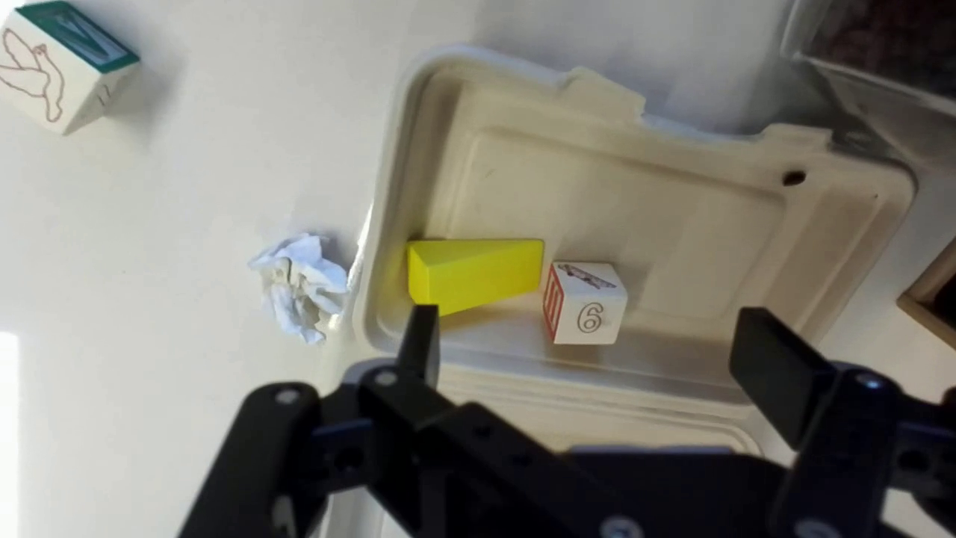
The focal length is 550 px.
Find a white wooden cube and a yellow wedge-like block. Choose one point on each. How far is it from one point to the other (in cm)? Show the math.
White wooden cube: pixel (585, 294), depth ≈ 24.5 cm
Yellow wedge-like block: pixel (466, 273), depth ≈ 24.8 cm
Gap in the image plane ≈ 5.4 cm
Depth gap = 24.8 - 24.5 = 0.3 cm
Distance = √(gap in the image plane² + depth gap²) = √(5.4² + 0.3²) = 5.4 cm
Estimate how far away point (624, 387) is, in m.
0.28
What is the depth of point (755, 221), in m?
0.27
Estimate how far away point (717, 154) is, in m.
0.25
